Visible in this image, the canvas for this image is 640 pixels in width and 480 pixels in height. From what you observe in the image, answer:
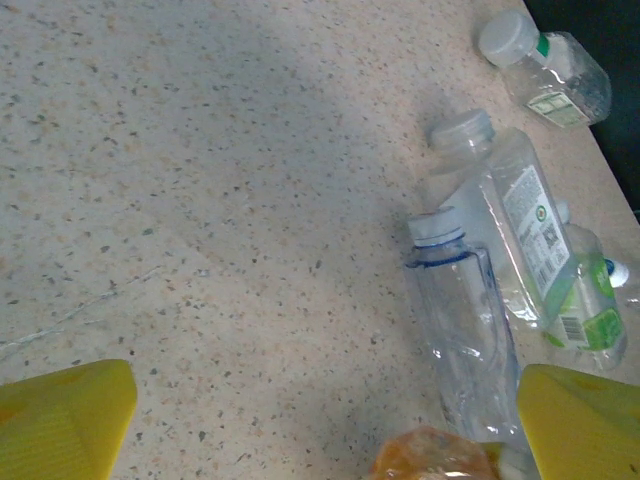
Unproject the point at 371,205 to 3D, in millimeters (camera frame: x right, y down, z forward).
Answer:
(34, -22, 258)

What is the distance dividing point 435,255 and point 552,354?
242mm

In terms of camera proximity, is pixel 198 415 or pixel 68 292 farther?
pixel 198 415

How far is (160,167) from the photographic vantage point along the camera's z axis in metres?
0.179

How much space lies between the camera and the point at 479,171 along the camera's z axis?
10.19 inches

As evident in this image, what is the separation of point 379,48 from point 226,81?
12.9cm

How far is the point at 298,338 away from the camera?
21.5 centimetres

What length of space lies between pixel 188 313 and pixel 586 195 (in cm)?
50.9

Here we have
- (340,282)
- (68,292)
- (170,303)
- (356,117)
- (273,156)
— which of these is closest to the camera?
(68,292)

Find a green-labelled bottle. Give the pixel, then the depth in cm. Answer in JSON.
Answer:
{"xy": [592, 305], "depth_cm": 33.3}

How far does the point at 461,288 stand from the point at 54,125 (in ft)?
0.717

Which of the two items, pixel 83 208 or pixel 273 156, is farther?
pixel 273 156

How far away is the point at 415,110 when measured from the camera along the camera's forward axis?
0.295 meters

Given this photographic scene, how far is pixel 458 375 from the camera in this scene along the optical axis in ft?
0.805

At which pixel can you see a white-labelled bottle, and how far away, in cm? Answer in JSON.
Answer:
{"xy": [515, 214], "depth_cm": 27.0}

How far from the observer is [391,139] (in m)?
0.276

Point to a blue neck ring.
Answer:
[451,257]

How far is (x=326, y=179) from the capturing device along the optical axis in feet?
0.777

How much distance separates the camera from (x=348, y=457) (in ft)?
0.744

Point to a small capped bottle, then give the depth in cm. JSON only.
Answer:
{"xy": [545, 70], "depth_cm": 34.8}

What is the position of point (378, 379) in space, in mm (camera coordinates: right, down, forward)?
(37, 89, 247)
